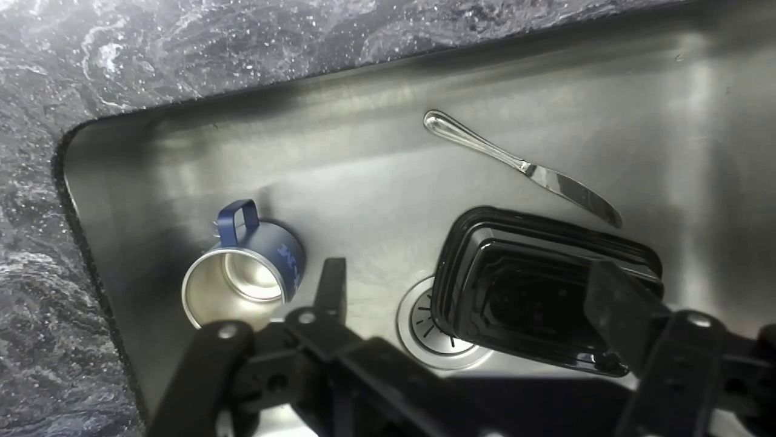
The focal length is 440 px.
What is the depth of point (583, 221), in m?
0.440
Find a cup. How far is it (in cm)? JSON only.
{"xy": [244, 277], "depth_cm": 46.8}
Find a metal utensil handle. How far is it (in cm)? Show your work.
Position in the image: (440, 123)
Edges: (425, 116), (527, 168)
Span in the image = √((527 - 425)² + (168 - 116)²) = 114 px
Actual span ≈ 11.0 cm
Depth = focal length · actual span / span in the image = 440 · 11.0 / 114 = 42.5 cm
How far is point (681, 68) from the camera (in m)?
0.386
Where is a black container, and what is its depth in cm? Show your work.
Position in the image: (516, 257)
Edges: (530, 358), (564, 223)
Span in the image = √((564 - 530)² + (358 - 223)²) = 139 px
Actual span ≈ 13.6 cm
Depth = focal length · actual span / span in the image = 440 · 13.6 / 139 = 43.1 cm
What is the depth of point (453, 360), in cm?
49.0
